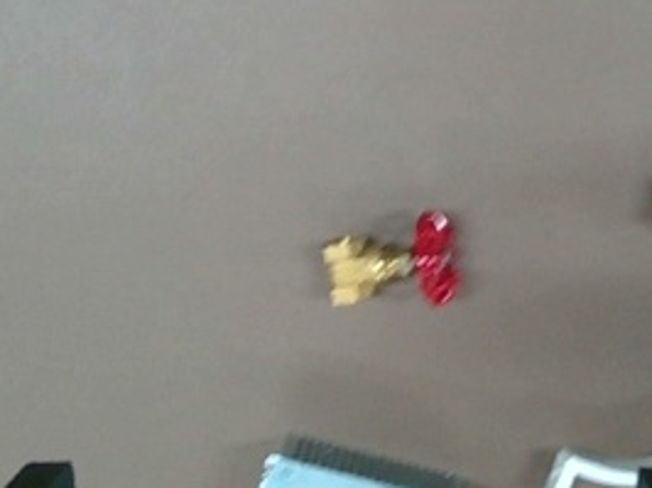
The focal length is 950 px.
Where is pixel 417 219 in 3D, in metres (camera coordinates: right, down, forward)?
(0.051, -0.014, 0.517)

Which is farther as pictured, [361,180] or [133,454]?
[133,454]

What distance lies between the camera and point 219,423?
579 mm

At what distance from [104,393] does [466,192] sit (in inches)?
9.60

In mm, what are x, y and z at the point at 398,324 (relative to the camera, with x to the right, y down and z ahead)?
(43, 46, 560)

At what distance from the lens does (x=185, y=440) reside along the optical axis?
58.3 centimetres

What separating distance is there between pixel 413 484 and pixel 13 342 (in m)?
0.25

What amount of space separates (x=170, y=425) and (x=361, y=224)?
0.17 meters

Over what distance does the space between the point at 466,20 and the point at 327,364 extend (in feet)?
0.71

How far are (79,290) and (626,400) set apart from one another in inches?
12.86

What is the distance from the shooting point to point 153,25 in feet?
1.78

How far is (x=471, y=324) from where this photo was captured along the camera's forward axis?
1.824 feet

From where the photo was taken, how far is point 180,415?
0.58 m

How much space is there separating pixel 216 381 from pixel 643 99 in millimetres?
297

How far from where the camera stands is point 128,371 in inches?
22.79

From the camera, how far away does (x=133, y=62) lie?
1.799 feet

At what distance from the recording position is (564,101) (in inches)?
20.86

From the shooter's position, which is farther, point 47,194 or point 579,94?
point 47,194

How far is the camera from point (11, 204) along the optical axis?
0.57 metres

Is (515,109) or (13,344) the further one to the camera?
(13,344)

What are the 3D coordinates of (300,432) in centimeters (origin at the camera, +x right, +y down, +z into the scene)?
(-1.4, 11.0, 57.6)
